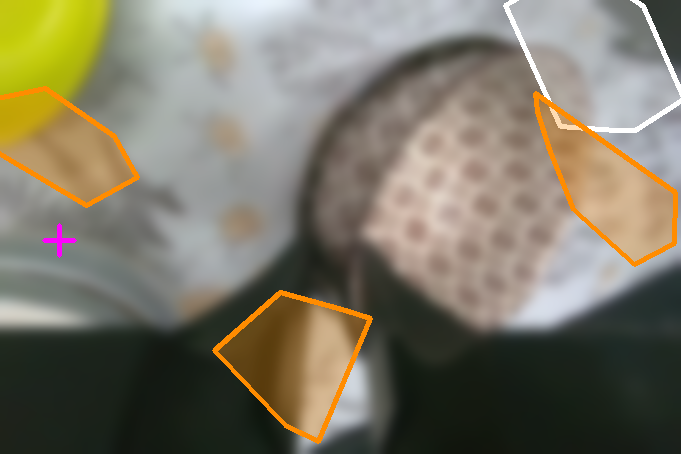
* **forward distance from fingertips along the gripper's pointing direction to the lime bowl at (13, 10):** 6.7 cm.
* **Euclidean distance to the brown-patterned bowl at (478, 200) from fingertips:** 7.3 cm.
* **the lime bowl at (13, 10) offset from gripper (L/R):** Left: 11.1 cm.
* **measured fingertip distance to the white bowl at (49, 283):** 8.5 cm.
